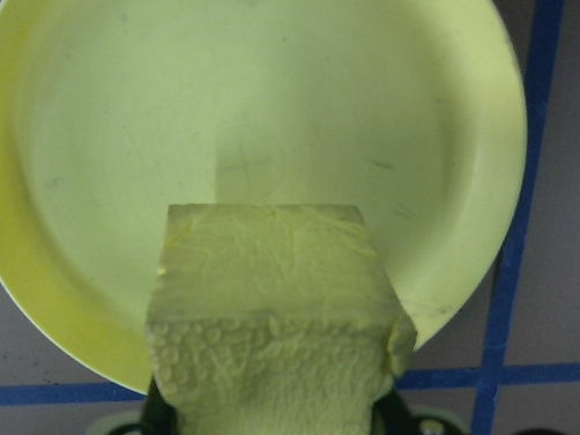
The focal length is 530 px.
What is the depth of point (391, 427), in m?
0.119
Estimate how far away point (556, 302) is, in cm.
21.9
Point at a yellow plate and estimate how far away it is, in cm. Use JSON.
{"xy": [245, 79], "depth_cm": 18.3}
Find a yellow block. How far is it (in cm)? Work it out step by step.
Pixel: (274, 339)
Opposite edges: (146, 332), (416, 332)
Apparent size = 416 - 146 = 270 px
Actual size ≈ 6.0 cm
Depth = focal length × actual size / apparent size = 530 × 6.0 / 270 = 11.8 cm
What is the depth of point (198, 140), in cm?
18.9
